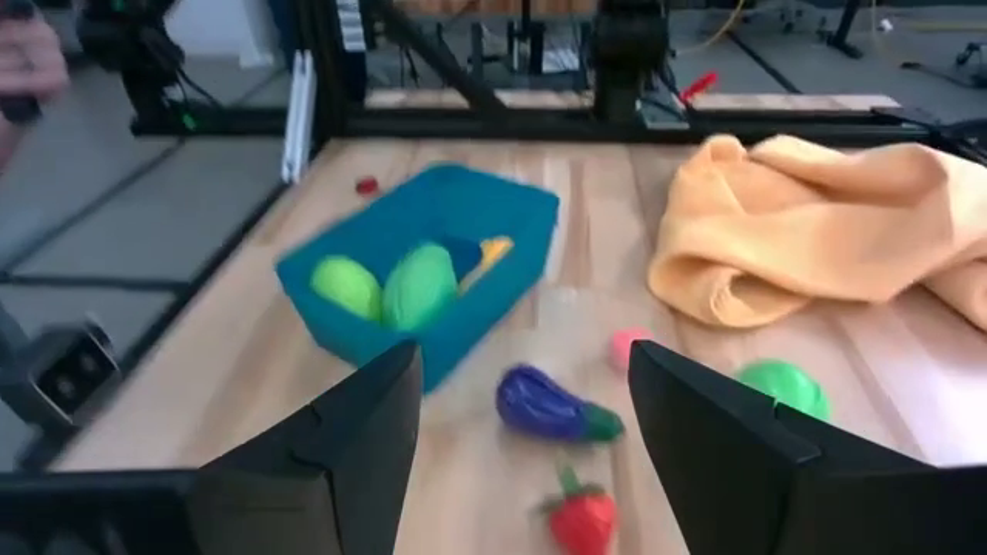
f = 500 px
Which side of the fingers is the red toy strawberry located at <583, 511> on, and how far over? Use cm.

3.2 centimeters to the right

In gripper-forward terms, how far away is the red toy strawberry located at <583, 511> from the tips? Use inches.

3.3 inches

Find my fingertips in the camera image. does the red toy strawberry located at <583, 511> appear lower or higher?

lower

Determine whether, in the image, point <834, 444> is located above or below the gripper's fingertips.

below

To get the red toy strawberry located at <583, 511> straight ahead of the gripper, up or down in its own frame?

down

